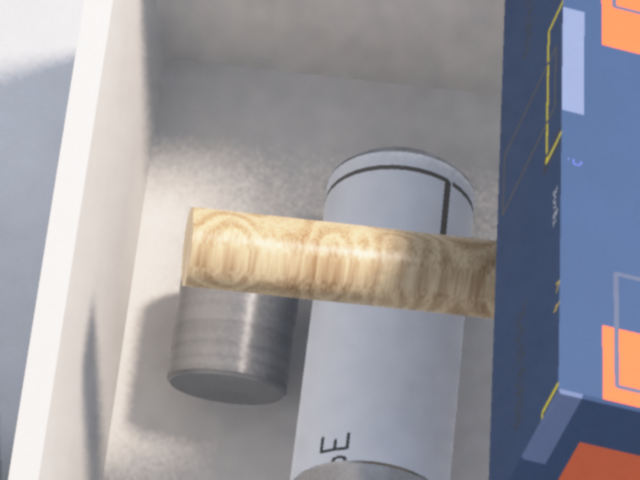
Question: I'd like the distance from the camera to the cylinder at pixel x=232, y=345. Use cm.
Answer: ~92.5 cm

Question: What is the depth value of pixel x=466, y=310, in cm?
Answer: ~83.1 cm

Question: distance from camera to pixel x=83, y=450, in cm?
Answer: ~88.7 cm

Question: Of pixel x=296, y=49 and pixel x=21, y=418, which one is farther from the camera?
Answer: pixel x=296, y=49

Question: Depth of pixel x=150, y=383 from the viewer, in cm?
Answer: ~96.5 cm

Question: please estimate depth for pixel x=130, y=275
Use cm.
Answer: ~96.9 cm

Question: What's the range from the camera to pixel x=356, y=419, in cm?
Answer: ~87.8 cm

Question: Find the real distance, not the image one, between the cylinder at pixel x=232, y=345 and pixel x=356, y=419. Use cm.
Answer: ~6.7 cm

